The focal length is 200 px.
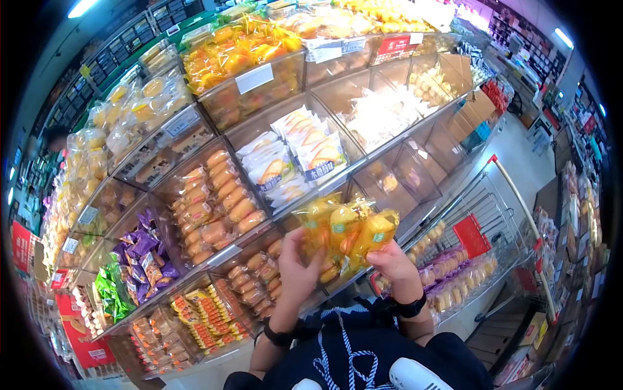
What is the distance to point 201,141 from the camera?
0.50 metres

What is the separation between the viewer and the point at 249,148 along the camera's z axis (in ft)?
1.86

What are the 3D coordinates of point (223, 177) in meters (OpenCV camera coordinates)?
(-0.240, -0.061, 0.515)

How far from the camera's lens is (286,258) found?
0.28 metres

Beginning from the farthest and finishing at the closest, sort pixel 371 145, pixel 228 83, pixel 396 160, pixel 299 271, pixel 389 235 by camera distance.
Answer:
1. pixel 396 160
2. pixel 371 145
3. pixel 228 83
4. pixel 299 271
5. pixel 389 235

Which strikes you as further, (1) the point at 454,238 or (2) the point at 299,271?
(1) the point at 454,238

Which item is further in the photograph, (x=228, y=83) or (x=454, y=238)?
(x=454, y=238)

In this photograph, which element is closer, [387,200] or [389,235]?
[389,235]

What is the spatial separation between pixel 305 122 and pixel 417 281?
53.3cm

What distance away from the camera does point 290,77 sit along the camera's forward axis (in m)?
0.50

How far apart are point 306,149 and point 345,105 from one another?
1.226ft

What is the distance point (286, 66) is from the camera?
44.7cm

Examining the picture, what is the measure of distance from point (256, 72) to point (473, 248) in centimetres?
123.5

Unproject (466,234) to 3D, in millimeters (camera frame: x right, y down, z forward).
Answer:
(834, 185, 816)

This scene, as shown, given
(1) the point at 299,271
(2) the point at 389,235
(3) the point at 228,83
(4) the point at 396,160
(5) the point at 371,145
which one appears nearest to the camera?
(2) the point at 389,235

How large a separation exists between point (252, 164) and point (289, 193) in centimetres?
13.9

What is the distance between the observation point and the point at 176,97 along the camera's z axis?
33.6 centimetres

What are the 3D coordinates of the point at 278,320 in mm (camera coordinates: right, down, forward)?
(-52, 200, 283)

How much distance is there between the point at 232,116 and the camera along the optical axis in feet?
1.66

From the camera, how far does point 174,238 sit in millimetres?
513

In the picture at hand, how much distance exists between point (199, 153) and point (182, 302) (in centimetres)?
59.2

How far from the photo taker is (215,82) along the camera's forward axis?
1.185 ft

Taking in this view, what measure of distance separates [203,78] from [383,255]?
0.49 meters
